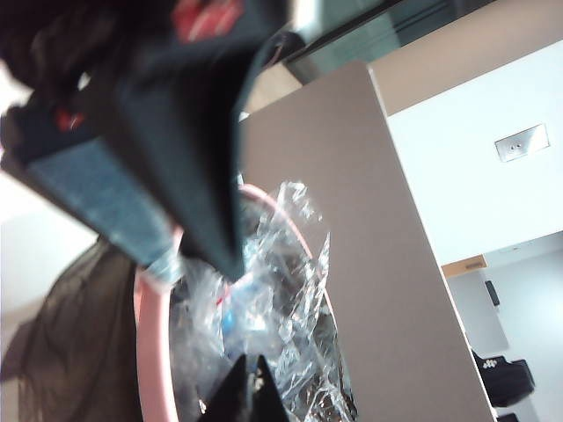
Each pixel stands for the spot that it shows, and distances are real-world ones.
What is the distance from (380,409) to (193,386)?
20.71 inches

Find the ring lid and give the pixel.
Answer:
[149, 352]

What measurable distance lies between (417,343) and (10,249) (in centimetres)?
57.3

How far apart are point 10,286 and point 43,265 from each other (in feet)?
0.14

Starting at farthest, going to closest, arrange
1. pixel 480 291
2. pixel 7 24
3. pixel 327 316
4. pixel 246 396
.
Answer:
pixel 480 291 → pixel 327 316 → pixel 7 24 → pixel 246 396

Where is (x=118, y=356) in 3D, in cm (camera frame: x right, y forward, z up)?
(-7.9, 18.9, -6.9)

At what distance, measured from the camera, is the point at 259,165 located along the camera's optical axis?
2.759 feet

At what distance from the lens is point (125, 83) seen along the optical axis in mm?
98

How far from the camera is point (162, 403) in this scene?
178 millimetres

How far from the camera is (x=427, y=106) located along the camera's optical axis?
1.94m

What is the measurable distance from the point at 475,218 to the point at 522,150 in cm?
40.0

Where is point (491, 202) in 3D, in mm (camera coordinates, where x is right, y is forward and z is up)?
(1052, 2066, 37)

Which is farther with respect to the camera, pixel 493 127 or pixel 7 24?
pixel 493 127

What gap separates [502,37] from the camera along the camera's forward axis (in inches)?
83.90

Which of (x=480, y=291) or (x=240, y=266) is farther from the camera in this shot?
(x=480, y=291)

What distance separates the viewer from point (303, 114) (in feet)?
2.66

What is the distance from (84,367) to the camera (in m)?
0.20

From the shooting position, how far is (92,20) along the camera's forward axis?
11.7 centimetres
